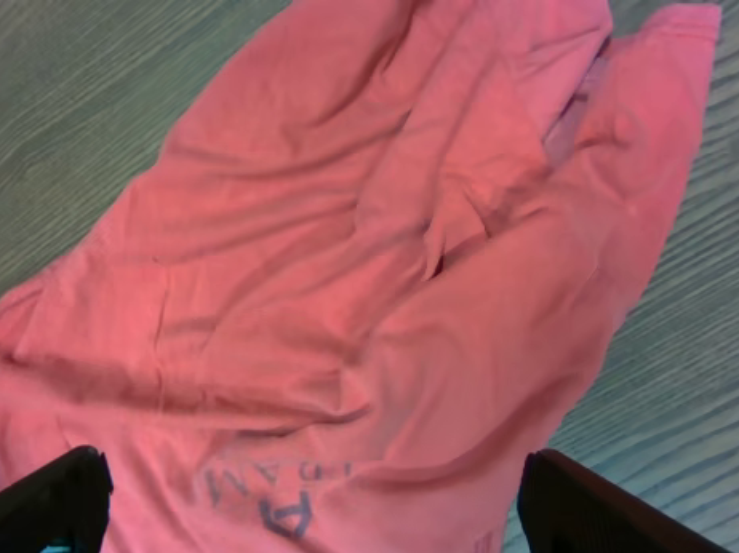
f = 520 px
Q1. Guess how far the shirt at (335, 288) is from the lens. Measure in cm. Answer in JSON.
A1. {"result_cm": 33.4}

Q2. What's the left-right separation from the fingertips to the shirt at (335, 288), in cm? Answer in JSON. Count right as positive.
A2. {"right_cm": 1.2}

